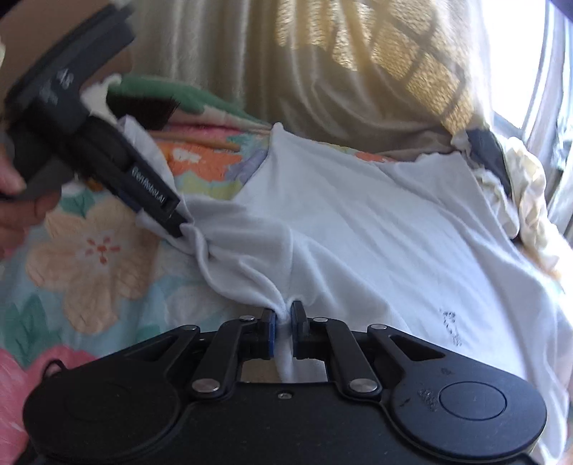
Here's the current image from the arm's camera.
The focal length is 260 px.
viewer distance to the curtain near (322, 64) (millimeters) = 662
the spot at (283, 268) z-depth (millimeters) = 160
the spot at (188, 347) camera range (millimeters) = 77
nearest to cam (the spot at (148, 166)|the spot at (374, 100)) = spot at (148, 166)
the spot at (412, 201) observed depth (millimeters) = 446
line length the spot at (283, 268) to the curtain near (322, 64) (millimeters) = 767
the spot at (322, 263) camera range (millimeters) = 168
